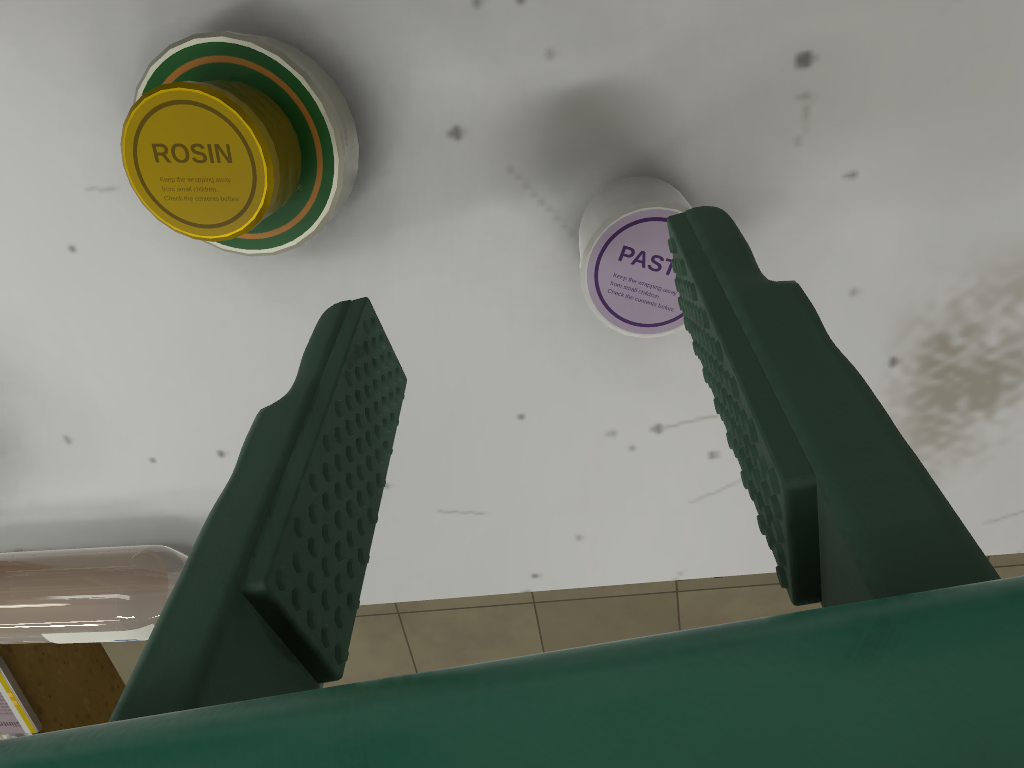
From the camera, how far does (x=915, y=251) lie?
0.638 feet

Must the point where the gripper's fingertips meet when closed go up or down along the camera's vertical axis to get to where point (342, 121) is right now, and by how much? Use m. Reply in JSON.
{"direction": "up", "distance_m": 0.047}

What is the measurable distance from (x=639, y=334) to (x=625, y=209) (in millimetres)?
31

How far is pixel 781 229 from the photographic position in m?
0.194

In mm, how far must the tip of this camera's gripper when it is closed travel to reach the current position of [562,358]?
74

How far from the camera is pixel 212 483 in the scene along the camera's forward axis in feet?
0.808

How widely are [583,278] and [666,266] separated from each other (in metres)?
0.020

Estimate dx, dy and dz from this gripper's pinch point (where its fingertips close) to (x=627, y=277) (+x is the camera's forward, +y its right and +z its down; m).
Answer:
(0.021, 0.025, -0.005)

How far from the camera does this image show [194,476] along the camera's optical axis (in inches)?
9.66

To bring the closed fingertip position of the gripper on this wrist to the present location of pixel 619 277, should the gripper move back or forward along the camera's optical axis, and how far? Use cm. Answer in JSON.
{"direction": "forward", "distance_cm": 2.1}

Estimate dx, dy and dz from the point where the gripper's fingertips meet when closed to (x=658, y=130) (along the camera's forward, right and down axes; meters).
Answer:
(0.039, 0.036, -0.047)

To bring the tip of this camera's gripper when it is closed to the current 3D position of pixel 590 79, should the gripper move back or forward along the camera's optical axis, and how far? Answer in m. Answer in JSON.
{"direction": "forward", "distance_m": 0.035}

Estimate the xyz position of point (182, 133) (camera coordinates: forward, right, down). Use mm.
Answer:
(153, -73, -56)

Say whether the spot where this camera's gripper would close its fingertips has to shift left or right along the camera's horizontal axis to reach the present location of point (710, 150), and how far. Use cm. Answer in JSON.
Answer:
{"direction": "right", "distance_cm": 5.1}

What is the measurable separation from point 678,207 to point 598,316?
0.105 feet

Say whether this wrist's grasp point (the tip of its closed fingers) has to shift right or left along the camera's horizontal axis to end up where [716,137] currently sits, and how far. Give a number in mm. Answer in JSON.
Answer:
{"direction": "right", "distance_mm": 52}

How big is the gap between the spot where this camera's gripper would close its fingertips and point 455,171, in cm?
6.4

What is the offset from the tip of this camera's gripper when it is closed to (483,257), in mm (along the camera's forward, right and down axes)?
(58, -11, -16)

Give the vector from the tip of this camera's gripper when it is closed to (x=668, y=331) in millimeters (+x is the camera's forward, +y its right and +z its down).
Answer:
(27, 36, 8)

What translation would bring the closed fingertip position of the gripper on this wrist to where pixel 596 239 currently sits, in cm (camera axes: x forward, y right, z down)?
(1.7, 1.7, -1.3)
